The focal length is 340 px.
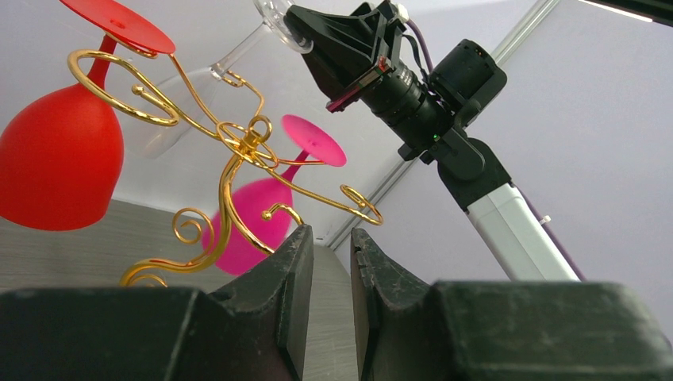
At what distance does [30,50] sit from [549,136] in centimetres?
94.6

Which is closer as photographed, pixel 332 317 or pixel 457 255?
pixel 332 317

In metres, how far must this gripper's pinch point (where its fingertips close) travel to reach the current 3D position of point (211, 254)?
0.179

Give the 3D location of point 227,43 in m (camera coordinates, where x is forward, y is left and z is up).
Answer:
(0.561, 0.179, 0.246)

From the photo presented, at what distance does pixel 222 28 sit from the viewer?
1.781 feet

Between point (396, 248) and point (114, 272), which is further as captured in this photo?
point (396, 248)

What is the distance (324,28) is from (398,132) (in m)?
0.141

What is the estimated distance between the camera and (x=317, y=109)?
0.725 meters

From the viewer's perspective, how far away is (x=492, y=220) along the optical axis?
1.136 feet

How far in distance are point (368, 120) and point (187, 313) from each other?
809mm

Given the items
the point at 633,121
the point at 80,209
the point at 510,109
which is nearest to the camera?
the point at 80,209

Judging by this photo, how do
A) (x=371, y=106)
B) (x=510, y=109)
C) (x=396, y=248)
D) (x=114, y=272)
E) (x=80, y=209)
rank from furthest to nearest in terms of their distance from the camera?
1. (x=396, y=248)
2. (x=510, y=109)
3. (x=114, y=272)
4. (x=371, y=106)
5. (x=80, y=209)

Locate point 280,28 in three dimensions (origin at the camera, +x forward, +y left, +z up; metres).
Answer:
(0.277, 0.045, 0.133)

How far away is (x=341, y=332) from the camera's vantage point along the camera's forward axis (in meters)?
0.736

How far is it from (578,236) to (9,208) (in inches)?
34.17

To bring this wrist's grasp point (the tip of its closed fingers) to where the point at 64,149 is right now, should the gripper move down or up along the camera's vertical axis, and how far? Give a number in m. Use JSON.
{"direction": "up", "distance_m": 0.048}

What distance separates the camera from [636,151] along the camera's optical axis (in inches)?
26.44

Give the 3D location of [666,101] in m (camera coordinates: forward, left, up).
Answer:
(0.662, -0.643, 0.178)

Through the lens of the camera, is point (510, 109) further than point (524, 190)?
Yes

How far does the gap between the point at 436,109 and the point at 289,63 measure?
359mm

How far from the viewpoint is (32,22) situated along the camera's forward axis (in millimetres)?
427

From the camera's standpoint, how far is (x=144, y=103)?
0.556m

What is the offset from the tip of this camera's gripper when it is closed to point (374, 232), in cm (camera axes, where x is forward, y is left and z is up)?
(86.0, -11.4, -10.0)

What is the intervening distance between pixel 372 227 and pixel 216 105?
0.578 metres

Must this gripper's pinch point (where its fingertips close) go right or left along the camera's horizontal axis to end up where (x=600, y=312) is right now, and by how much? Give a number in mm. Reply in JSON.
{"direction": "right", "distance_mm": 28}

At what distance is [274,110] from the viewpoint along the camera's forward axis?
678 mm

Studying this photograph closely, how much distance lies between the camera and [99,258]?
485 millimetres
